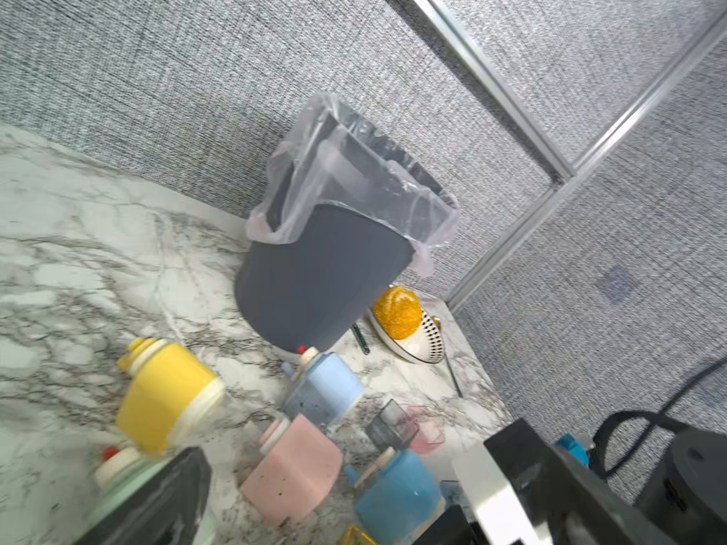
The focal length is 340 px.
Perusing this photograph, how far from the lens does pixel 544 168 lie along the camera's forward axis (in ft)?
2.775

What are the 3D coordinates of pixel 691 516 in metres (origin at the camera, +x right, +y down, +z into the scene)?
(0.150, 0.105, 0.155)

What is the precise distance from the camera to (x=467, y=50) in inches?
23.21

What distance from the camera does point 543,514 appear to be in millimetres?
141

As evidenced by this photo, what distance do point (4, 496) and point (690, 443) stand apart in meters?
0.416

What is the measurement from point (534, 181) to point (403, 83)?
1.466 feet

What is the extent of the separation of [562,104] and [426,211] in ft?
1.969

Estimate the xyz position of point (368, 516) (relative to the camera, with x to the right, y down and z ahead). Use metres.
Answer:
(0.006, 0.251, 0.377)

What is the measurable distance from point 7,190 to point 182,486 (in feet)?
1.590

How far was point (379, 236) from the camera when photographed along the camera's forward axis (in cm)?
38.0

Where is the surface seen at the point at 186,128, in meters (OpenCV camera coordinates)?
(-0.290, -0.222, 0.560)

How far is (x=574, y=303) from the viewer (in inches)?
31.46

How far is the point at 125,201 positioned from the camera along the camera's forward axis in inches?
19.06

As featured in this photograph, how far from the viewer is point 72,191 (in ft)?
1.437

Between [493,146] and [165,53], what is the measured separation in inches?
25.25

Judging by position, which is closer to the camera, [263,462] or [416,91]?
[263,462]

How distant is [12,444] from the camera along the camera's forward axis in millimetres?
251

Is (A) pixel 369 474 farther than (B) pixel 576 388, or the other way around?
(B) pixel 576 388

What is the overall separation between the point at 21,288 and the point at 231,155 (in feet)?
1.195

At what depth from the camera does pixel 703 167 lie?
0.679 meters

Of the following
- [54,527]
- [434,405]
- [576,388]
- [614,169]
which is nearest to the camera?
[54,527]

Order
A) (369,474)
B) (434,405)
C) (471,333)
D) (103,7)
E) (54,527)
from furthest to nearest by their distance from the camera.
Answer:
(471,333), (434,405), (103,7), (369,474), (54,527)

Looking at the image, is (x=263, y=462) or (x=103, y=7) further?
(x=103, y=7)
